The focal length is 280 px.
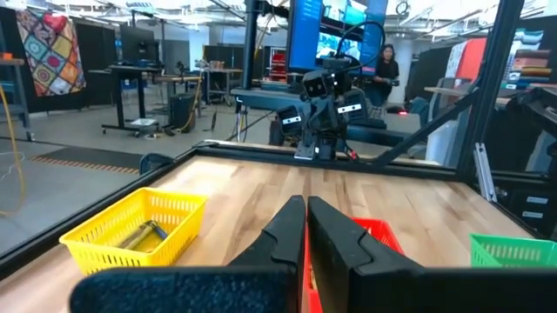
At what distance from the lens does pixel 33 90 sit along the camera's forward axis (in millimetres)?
4480

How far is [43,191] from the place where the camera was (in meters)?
2.278

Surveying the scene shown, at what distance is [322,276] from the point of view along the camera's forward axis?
0.082m

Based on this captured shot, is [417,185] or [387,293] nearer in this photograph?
[387,293]

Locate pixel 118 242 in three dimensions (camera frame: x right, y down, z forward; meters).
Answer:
(-0.221, 0.113, 0.381)

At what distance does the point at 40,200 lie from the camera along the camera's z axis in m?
2.137

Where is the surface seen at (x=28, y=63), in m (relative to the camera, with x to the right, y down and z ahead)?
(-3.991, -1.509, 4.411)

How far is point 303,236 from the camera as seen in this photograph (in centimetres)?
7.3

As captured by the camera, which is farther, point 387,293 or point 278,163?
point 278,163

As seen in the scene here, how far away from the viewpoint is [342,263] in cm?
6.5

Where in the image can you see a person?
(382, 64)

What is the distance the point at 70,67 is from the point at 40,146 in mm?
2382

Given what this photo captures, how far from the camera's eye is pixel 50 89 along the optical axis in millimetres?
4704

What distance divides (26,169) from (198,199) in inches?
127.99

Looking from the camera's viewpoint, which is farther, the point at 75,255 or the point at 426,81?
the point at 426,81

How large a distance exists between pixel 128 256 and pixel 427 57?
14.658 feet

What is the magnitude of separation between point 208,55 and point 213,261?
536.8cm

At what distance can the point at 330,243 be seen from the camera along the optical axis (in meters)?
0.074
